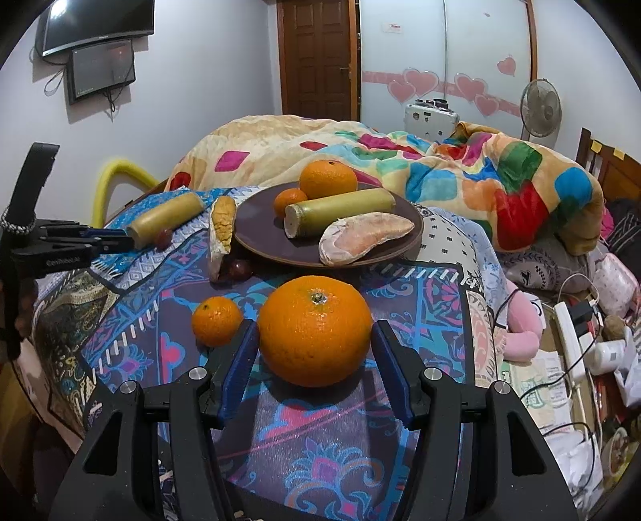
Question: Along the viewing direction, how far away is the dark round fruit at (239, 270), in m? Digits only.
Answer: 0.192

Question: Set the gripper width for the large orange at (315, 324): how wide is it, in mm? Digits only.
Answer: 54

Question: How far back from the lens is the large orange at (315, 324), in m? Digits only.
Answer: 0.105

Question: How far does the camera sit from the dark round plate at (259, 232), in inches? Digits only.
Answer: 9.4

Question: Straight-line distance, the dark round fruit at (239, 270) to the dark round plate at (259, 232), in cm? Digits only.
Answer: 5.9

